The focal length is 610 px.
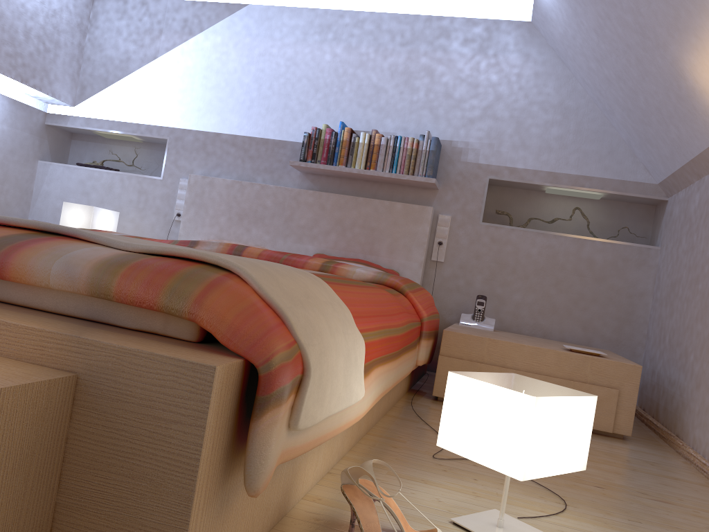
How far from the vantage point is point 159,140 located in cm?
447

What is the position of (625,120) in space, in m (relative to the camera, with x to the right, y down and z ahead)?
(1.48, -0.80, 3.35)

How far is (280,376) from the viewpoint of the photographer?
917 mm

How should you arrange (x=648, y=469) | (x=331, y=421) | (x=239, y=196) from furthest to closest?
(x=239, y=196) > (x=648, y=469) > (x=331, y=421)

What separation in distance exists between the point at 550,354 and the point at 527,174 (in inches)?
53.9

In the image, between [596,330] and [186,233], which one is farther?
[186,233]

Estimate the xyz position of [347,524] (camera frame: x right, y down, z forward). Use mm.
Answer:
(-14, 533, 1266)

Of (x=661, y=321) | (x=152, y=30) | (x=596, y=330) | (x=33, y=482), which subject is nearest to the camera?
(x=33, y=482)

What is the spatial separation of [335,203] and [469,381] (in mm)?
2630

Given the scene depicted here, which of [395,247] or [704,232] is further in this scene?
[395,247]

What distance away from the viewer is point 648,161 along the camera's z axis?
135 inches

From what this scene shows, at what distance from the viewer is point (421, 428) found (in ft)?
7.31

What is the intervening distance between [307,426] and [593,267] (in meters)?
2.94

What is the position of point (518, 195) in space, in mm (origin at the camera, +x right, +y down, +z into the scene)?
(1069, -457, 3990)

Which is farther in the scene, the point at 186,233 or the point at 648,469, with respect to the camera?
the point at 186,233

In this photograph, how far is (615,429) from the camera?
2.64m

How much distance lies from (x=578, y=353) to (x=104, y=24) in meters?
3.90

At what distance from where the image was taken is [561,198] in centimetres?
393

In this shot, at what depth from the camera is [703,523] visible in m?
1.67

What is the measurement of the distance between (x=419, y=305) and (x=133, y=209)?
2.50 m

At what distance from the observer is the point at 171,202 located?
13.9 feet

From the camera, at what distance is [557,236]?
3.63 meters

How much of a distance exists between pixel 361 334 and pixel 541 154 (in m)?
2.61
